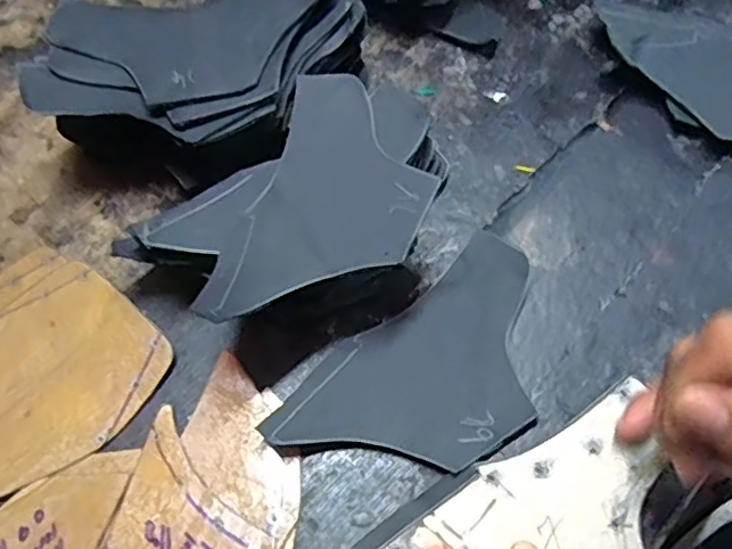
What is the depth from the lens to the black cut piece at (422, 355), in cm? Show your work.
Edges: (273, 447), (519, 251)
Real size across the view ≈ 14.7 cm
Size in pixels = √((519 - 273)² + (447 - 251)²) = 315 px
Focal length ≈ 640 px
Depth = focal length · real size / size in pixels = 640 · 14.7 / 315 = 29.9 cm
